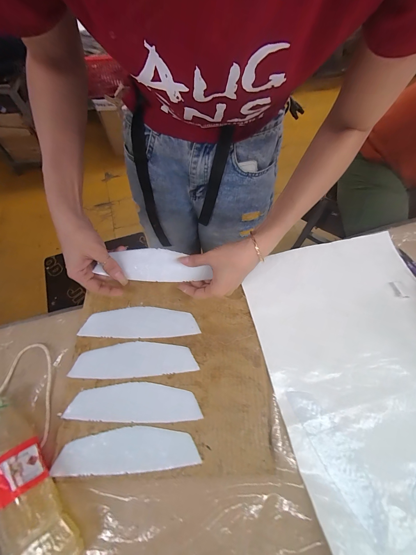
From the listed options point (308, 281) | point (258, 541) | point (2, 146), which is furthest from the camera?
point (2, 146)

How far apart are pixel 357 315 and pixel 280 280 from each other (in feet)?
0.44

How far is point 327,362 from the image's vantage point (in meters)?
0.36

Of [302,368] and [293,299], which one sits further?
[293,299]

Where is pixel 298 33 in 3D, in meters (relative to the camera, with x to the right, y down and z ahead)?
(0.074, -0.200, 0.195)

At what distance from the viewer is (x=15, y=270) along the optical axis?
1.31 m

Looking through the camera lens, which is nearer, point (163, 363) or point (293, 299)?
point (163, 363)

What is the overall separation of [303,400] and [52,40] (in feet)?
1.89

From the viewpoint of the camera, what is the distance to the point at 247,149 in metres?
0.44

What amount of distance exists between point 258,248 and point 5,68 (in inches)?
57.15

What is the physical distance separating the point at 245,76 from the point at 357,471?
1.575 feet

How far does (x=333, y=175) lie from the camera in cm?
32.6

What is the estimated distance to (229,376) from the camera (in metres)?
0.35

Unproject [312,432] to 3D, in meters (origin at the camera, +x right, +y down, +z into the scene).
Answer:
(0.145, 0.214, 0.331)

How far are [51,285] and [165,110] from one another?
1.805 ft

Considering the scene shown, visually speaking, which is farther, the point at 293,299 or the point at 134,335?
the point at 293,299

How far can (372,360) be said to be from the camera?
0.37m

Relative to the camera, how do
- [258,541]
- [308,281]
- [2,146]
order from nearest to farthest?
[258,541]
[308,281]
[2,146]

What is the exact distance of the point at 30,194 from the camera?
1.54 m

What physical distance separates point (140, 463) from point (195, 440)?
0.244 feet

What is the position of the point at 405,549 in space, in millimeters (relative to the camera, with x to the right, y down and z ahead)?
(226, 311, 273)

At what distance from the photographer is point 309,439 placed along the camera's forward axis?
0.33 meters

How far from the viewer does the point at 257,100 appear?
0.27 m
